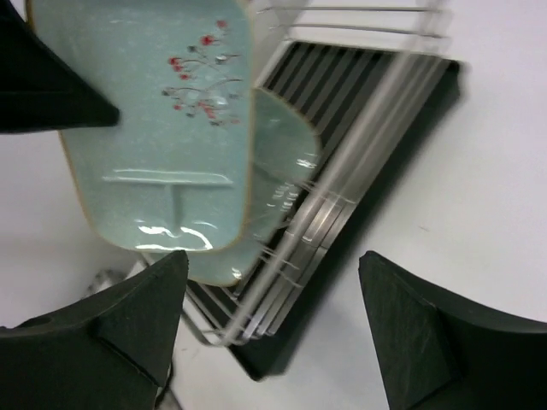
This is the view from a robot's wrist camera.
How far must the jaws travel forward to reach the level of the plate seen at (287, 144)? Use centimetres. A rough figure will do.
23 centimetres
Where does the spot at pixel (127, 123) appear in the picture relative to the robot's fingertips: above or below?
above
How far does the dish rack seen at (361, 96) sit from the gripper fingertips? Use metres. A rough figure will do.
0.33 metres
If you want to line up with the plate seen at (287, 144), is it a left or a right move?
right
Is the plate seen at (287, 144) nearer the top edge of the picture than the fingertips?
yes
